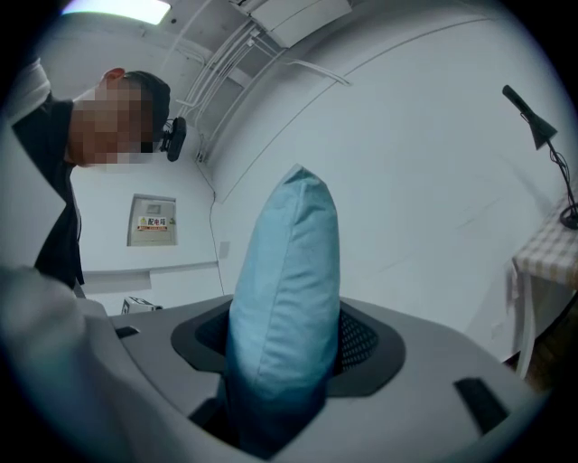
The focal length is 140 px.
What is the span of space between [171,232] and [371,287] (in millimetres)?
1733

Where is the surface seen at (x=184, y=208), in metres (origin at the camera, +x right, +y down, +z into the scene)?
(-1.216, -0.236, 1.315)

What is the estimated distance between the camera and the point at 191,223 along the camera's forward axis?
130.1cm

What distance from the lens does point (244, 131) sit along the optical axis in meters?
1.31

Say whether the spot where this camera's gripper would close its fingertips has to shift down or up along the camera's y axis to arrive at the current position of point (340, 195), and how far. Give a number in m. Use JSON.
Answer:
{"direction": "up", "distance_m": 0.237}

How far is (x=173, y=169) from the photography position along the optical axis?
4.509ft

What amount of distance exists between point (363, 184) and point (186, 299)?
1.62 m

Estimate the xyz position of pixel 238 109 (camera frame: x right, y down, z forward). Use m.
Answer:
(-0.664, -1.514, 1.337)

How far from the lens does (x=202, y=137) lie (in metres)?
1.47

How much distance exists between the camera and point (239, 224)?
4.278 feet

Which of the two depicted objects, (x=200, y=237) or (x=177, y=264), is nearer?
(x=177, y=264)

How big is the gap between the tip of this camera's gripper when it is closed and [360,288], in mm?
688

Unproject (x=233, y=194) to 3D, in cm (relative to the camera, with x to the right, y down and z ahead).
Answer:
(-63.3, -37.5, 140.3)

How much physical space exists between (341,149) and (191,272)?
160.8cm

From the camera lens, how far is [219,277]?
132.4cm

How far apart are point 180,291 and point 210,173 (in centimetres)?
168.0

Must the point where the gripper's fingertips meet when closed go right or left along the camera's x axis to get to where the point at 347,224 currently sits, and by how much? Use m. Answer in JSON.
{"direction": "right", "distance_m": 0.304}

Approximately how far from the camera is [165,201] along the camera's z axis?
1194 mm

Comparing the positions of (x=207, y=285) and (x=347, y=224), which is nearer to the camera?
(x=347, y=224)

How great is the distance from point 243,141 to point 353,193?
1.33m

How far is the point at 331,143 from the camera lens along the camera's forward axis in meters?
0.74

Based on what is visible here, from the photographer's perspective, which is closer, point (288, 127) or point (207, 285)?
point (288, 127)

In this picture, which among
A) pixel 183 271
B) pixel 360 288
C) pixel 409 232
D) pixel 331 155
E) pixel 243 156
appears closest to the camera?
pixel 409 232

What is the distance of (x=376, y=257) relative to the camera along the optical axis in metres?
0.59

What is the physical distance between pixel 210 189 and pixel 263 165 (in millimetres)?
1062

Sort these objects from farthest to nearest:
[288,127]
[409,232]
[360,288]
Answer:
[288,127] → [360,288] → [409,232]

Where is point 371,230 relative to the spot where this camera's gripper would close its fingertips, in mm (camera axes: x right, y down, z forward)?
(401, -48, 505)
